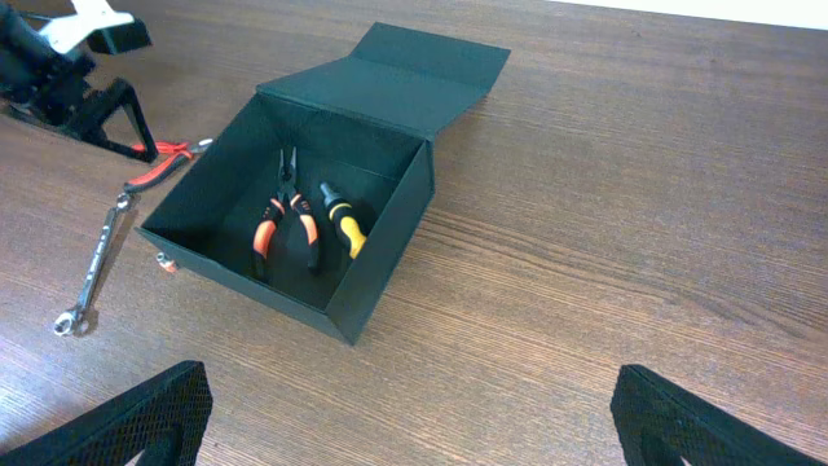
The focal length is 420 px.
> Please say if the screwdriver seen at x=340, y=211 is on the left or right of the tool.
Pretty sure it's left.
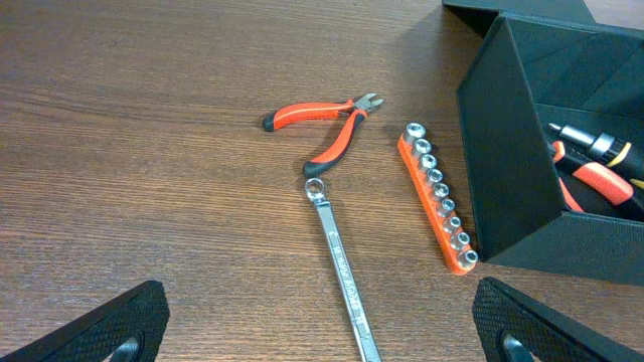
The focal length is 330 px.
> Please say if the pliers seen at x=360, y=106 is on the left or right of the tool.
Pretty sure it's right.
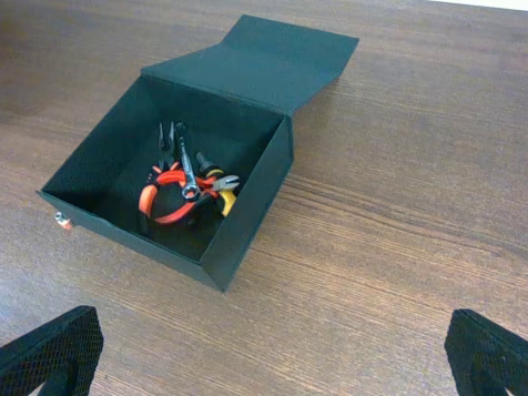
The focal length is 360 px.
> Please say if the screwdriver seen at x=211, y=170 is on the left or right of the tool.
Pretty sure it's left.
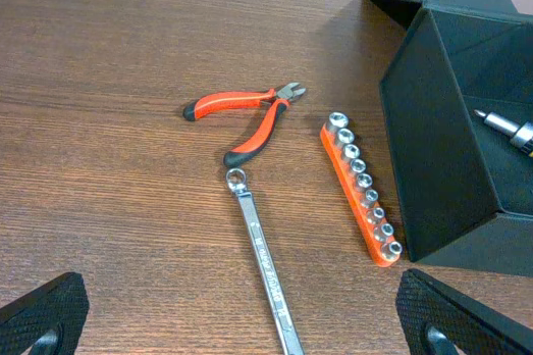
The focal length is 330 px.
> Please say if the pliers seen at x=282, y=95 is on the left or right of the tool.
Pretty sure it's right.
